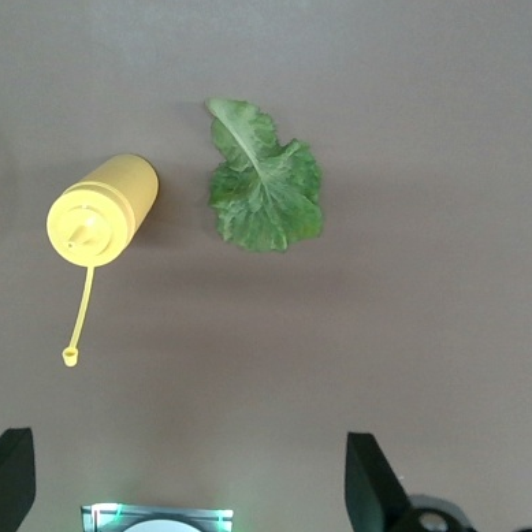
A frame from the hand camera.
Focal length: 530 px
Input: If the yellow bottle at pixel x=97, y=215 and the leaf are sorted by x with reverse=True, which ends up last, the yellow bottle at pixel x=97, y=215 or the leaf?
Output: The yellow bottle.
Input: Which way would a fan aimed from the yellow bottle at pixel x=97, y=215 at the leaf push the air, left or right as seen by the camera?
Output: Right.
